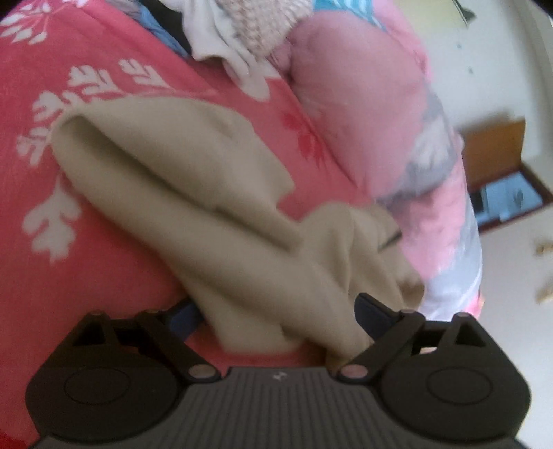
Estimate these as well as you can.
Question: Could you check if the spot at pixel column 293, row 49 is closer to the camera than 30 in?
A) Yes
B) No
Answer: A)

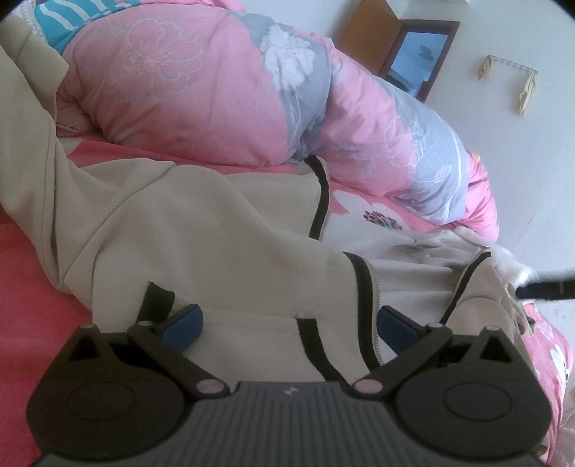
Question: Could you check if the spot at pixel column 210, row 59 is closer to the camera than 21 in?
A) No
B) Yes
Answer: B)

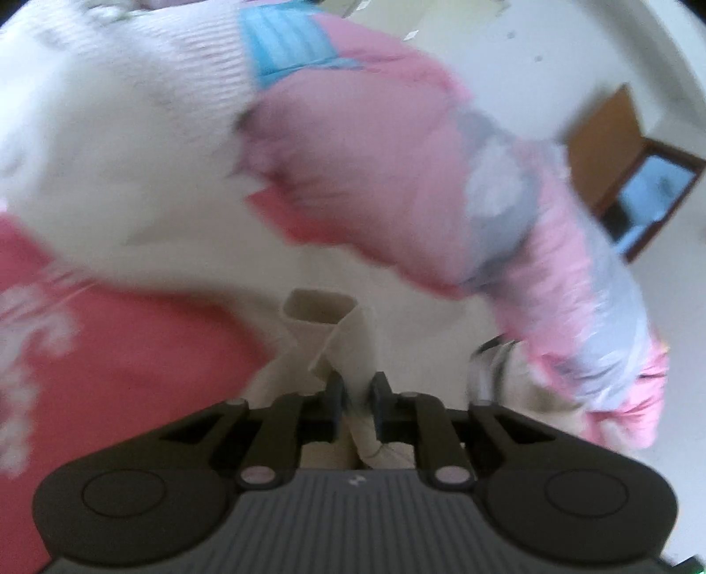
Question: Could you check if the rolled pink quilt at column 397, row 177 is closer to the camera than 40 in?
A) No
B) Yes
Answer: B)

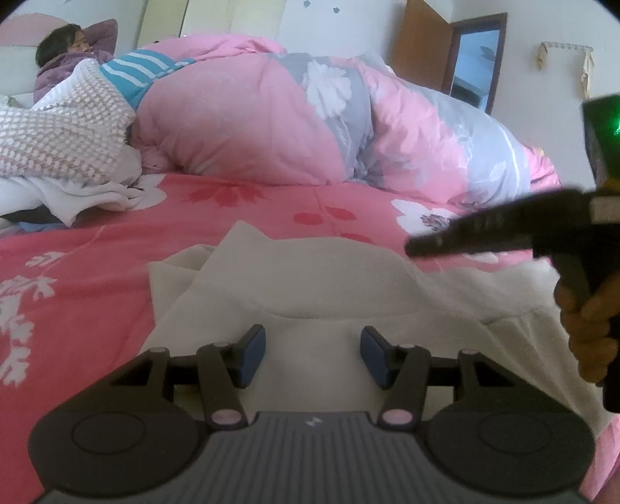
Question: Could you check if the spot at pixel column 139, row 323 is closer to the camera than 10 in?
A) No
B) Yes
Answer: B)

